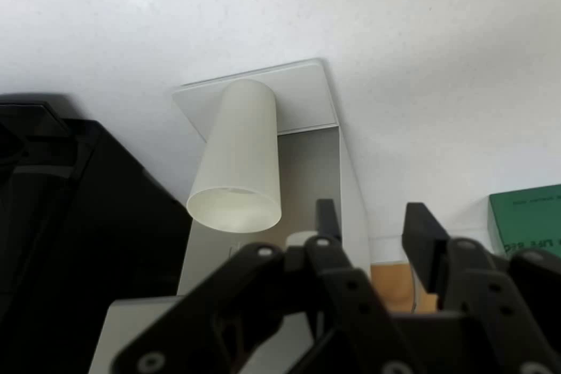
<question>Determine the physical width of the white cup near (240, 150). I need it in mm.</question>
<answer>74</answer>
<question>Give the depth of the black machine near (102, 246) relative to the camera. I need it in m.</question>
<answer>0.49</answer>
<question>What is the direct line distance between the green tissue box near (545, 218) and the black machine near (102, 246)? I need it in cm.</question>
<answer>61</answer>
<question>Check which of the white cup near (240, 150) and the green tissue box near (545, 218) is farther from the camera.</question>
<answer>green tissue box</answer>
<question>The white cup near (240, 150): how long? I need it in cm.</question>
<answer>16</answer>
